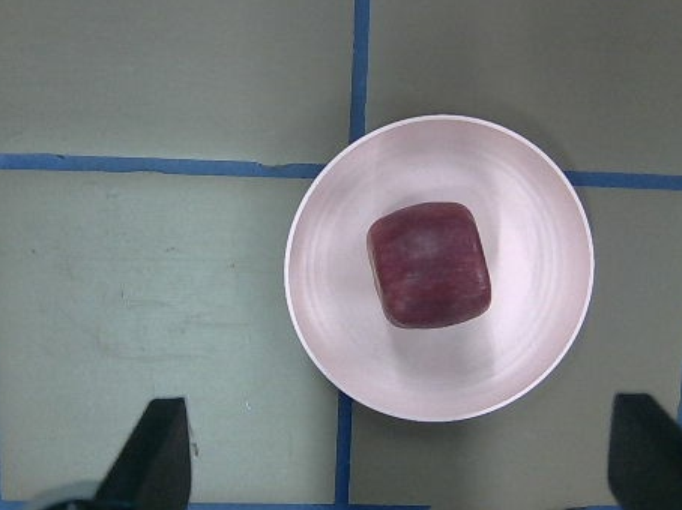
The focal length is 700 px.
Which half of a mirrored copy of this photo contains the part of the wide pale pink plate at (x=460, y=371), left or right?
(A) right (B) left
(B)
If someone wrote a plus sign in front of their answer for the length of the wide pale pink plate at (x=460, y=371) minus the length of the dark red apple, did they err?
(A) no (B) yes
(A)
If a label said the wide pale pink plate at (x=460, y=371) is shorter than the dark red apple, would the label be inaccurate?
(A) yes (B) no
(A)
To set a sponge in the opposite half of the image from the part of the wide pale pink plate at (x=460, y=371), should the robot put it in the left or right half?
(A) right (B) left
(B)
